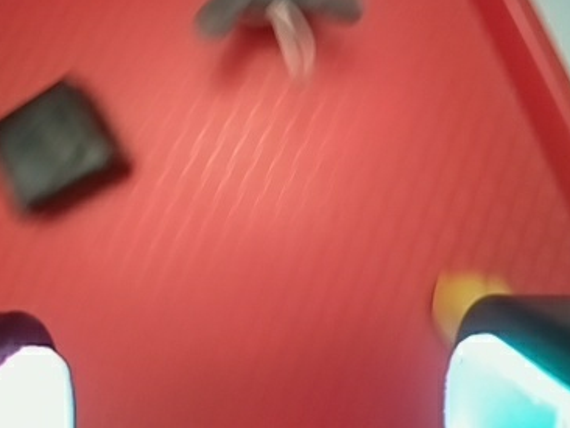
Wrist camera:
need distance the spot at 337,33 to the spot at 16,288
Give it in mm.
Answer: About 176 millimeters.
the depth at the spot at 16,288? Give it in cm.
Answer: About 20.7 centimeters.
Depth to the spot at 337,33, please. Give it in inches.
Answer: About 8.8 inches.
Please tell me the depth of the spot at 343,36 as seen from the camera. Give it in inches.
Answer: About 8.8 inches.
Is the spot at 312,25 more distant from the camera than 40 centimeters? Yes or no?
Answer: No.
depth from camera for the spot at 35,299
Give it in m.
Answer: About 0.208 meters.
